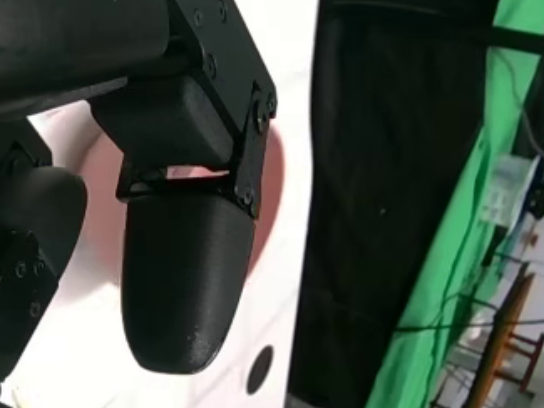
Operator: distance camera point (288, 229)
No need to be exact.
Robot: 694 mm
Operator: How distant is point (288, 229) from point (387, 373)? No need to be exact.
Robot: 523 mm
Operator: How far off is point (200, 285) from whoever took this picture? No need to be exact.
Robot: 130 mm
Operator: Where along the depth axis is point (471, 236), counting from the camera? No need to be exact.
Robot: 1087 mm
Operator: Estimate the distance that separates point (466, 313) and point (200, 285). No need to be exact.
Robot: 1276 mm
